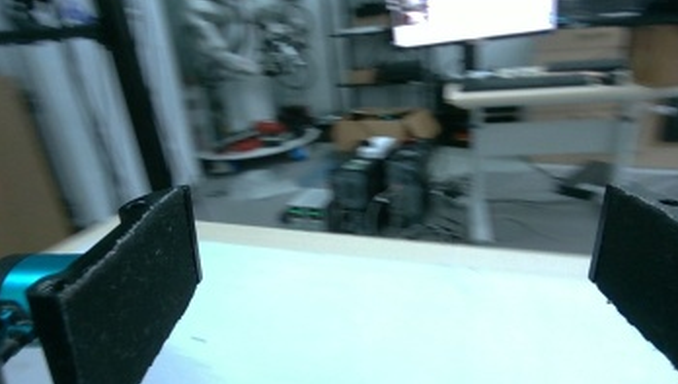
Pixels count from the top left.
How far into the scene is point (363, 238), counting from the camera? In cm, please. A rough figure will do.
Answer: Approx. 56 centimeters.
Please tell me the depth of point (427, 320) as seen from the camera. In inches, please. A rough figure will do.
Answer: Approx. 16 inches.
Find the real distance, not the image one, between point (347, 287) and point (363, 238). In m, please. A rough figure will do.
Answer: Approx. 0.11 meters.
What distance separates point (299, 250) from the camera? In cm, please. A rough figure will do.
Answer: Approx. 56 centimeters.
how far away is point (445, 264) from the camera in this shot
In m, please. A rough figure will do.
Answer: Approx. 0.49 meters.
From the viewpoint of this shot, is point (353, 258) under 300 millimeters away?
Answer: No.
